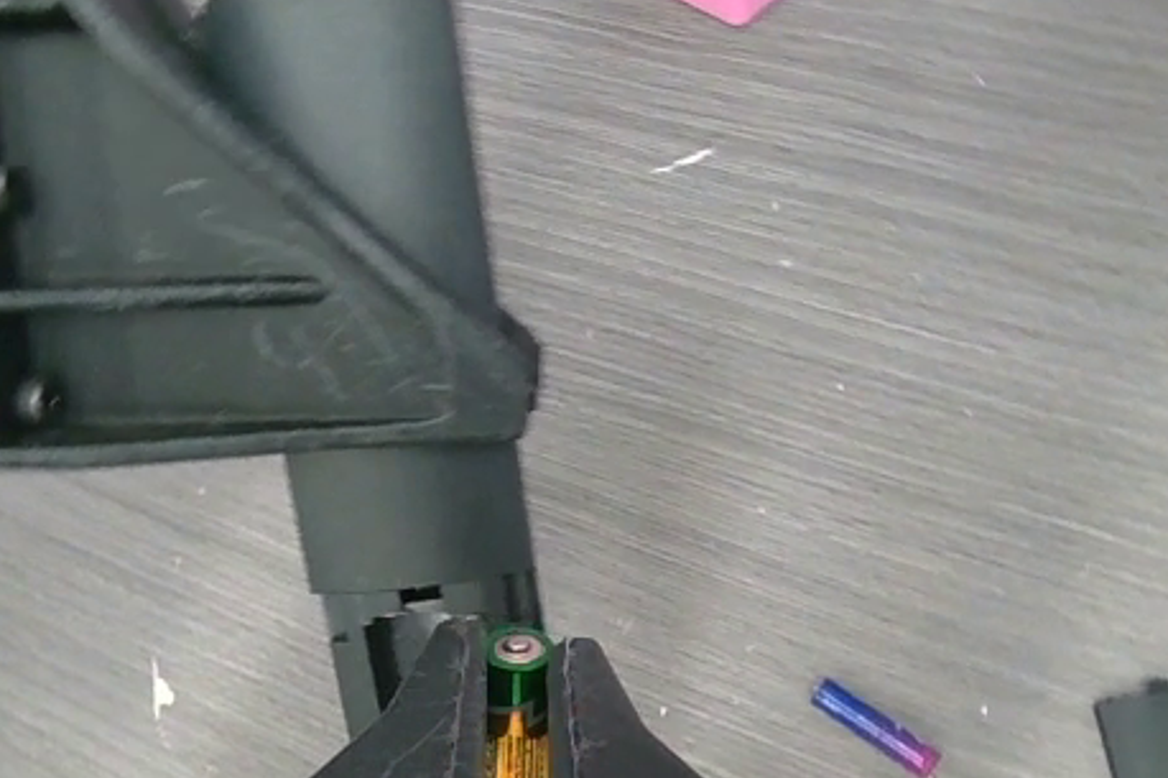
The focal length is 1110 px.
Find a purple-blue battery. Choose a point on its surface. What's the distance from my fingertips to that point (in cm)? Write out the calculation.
Where the fingertips would meet: at (521, 662), depth ≈ 14.9 cm
Purple-blue battery: at (878, 730), depth ≈ 35.2 cm
Ahead = object depth - fingertip depth = 35.2 - 14.9 = 20.3 cm
Right of the fingertips ≈ 11.0 cm
Down from the fingertips ≈ 4.5 cm
Straight-line distance = √(ahead² + right² + down²) = √(20.3² + 11.0² + 4.5²) = 23.5 cm
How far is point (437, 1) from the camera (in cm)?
15.9
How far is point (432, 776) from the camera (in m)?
0.093
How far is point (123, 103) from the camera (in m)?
0.153
